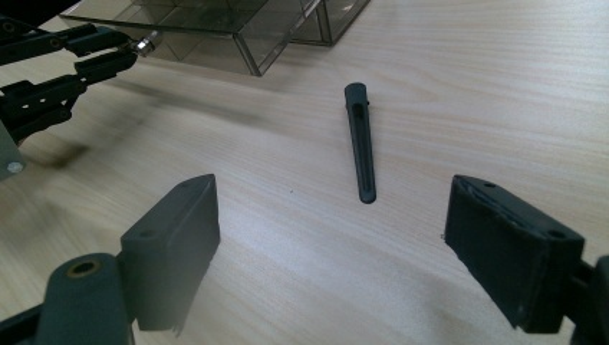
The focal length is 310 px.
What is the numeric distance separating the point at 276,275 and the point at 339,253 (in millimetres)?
31

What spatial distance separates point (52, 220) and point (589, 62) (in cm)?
34.3

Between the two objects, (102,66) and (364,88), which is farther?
(102,66)

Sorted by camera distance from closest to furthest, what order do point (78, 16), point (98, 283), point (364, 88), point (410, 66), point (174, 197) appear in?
point (98, 283), point (174, 197), point (364, 88), point (410, 66), point (78, 16)

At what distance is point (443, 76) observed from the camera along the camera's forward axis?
199mm

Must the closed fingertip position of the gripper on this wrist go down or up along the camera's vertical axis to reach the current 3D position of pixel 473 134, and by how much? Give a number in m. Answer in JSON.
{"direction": "up", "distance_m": 0.027}

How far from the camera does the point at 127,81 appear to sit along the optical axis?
298 millimetres

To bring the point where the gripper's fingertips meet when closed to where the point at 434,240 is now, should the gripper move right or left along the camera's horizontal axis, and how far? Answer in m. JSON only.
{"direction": "right", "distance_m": 0.049}

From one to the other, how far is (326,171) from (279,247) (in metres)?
0.050

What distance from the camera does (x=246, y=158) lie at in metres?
0.196

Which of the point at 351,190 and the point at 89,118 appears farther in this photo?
the point at 89,118

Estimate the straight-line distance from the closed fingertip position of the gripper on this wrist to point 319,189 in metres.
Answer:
0.057

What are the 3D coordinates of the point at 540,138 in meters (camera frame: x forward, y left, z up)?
(0.156, -0.119, 0.017)

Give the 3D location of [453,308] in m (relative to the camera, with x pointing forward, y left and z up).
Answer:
(0.120, -0.058, -0.053)

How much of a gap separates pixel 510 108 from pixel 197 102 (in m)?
0.213

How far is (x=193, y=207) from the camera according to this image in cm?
7.7

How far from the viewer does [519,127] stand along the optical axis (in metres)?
0.163

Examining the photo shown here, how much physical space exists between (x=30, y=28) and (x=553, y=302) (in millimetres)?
286

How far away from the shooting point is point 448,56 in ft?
0.687

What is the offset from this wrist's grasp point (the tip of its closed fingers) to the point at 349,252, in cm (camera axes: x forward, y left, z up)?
(3.1, -1.2, -3.0)

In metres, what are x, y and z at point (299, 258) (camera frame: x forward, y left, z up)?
(0.148, 0.002, -0.041)

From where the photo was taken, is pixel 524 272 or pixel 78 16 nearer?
pixel 524 272

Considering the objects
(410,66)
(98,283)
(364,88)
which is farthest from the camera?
(410,66)

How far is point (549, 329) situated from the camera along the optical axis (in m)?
0.067

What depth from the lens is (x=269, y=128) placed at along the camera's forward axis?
20.8cm

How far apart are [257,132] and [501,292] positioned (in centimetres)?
16.4

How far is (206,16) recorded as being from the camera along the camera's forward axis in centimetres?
29.5
